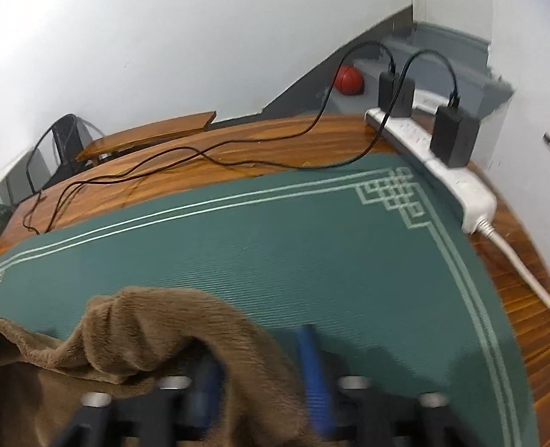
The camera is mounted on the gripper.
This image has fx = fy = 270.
Is pixel (259, 216) more remote from the camera than pixel (318, 281)? Return a boolean.
True
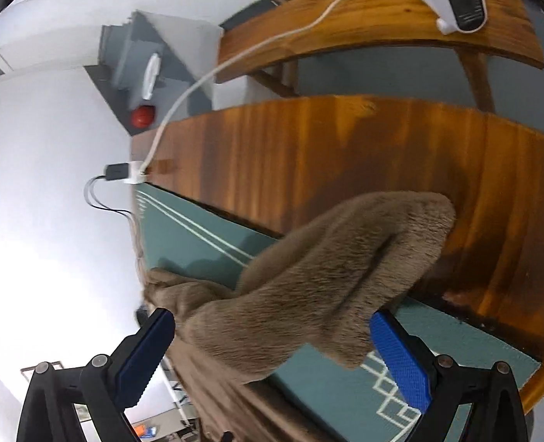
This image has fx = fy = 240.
Is pixel (359, 341) more remote from the camera than pixel (306, 105)? Return a boolean.
False
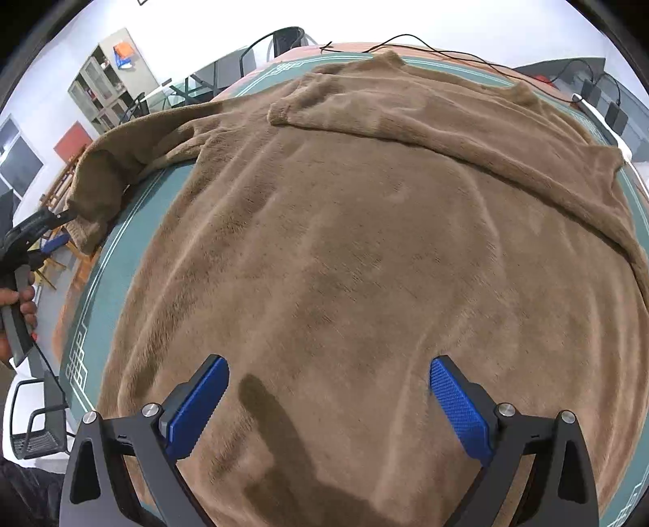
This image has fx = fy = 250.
Is pixel (324, 282) more remote from the camera than pixel (155, 175)? Return a boolean.
False
